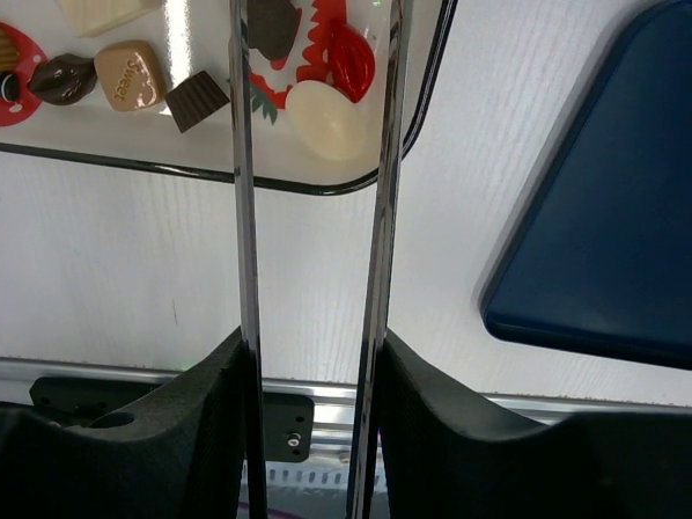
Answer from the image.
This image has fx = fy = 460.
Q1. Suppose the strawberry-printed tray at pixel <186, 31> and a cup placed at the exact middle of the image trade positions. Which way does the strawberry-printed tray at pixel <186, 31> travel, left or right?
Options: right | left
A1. right

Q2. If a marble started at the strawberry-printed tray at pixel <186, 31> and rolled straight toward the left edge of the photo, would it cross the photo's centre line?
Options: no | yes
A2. no

